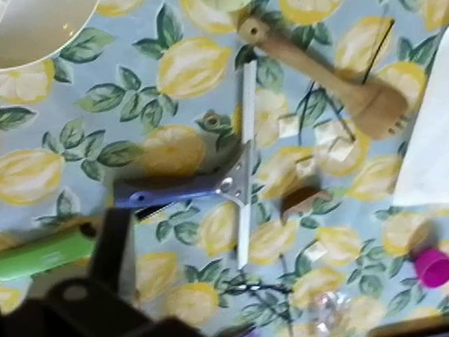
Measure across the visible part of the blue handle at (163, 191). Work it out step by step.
True size ≈ 11.9 cm
Opposite edges: (113, 196), (216, 186)
Apparent size = √((216 − 113)² + (196 − 186)²) = 103 px
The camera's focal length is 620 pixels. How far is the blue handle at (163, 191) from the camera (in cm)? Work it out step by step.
Depth = focal length × true size ÷ apparent size = 620 × 11.9 ÷ 103 = 71.6 cm
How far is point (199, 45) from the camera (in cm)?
66.2
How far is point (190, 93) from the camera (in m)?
0.686
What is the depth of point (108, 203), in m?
0.726
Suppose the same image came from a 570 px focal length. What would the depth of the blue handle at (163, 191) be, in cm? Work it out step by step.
Depth = focal length × true size ÷ apparent size = 570 × 11.9 ÷ 103 = 65.9 cm
